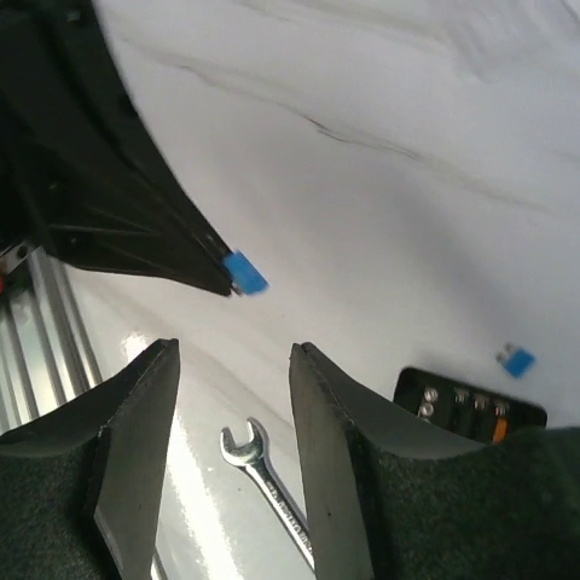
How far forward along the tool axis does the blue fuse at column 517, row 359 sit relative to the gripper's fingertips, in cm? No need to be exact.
9 cm
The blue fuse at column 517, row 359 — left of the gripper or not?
no
